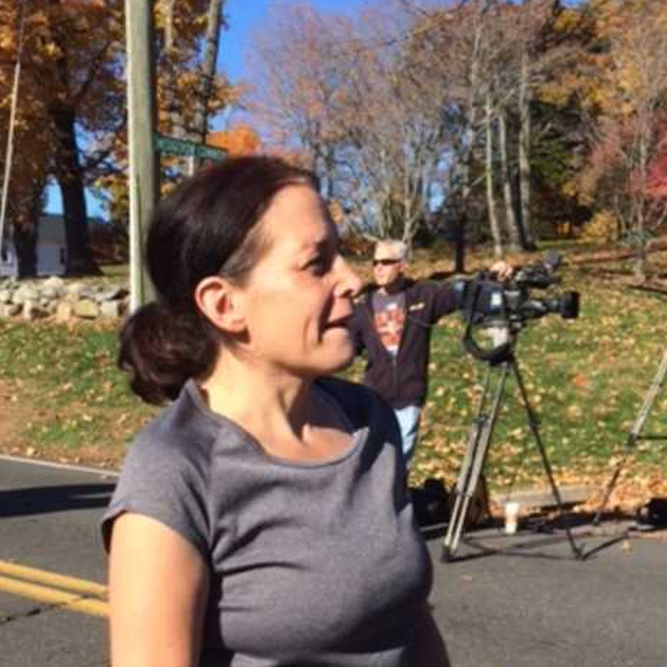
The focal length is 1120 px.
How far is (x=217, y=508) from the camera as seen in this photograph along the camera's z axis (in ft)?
4.76

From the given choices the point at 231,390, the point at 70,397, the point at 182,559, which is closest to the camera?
the point at 182,559

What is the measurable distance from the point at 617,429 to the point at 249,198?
969 centimetres

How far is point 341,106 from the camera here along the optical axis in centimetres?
1874

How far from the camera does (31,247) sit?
27.7 meters

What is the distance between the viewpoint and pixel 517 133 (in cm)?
2317

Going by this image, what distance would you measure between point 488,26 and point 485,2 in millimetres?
1001

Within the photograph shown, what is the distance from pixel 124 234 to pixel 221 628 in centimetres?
4143

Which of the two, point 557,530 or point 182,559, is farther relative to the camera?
point 557,530

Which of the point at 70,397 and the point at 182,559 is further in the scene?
the point at 70,397

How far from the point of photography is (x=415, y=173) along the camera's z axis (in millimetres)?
18142

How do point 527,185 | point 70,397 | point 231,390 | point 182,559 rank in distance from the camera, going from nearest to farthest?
point 182,559 → point 231,390 → point 70,397 → point 527,185

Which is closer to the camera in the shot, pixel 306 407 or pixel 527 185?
pixel 306 407

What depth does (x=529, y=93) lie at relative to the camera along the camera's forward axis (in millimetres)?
20377

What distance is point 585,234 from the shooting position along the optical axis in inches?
1326

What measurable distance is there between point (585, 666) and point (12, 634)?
2583 mm

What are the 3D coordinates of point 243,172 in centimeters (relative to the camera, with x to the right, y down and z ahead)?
(-13, -23, 163)

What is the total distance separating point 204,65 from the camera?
19.1m

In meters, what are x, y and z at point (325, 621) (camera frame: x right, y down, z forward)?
(-0.01, 0.39, 1.49)

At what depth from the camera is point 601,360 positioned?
1345 cm

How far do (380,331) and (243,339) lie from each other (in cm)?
533

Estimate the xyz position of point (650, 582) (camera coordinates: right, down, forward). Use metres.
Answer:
(1.74, 1.37, 6.21)

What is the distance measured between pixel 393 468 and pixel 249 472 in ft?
1.03
